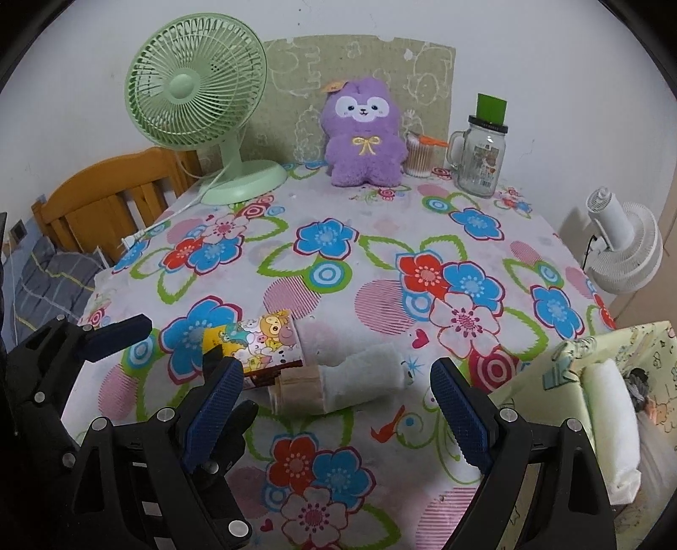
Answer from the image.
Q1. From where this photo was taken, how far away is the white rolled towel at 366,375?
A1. 16.3 cm

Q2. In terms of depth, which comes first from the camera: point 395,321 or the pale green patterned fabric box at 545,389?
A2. the pale green patterned fabric box at 545,389

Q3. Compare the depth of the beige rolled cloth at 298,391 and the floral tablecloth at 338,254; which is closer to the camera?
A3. the beige rolled cloth

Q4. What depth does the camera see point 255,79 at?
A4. 24.7 cm

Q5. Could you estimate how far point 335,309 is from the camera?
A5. 23.0 cm

